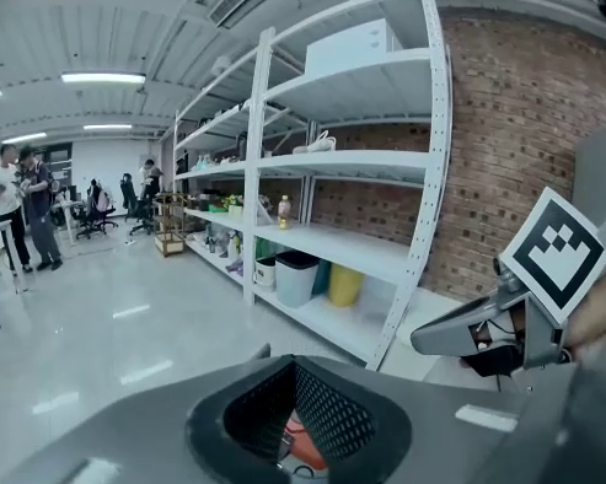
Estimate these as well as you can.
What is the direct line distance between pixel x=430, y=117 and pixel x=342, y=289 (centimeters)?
Straight line: 118cm.
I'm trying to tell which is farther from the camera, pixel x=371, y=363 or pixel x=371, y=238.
Pixel x=371, y=238 is more distant.
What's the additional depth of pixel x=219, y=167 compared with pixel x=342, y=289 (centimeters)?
It's 31cm farther away.
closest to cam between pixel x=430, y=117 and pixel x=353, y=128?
Pixel x=430, y=117 is closest.
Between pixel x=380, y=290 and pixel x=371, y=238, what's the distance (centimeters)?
I'd say 41cm.
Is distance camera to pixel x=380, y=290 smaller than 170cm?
yes
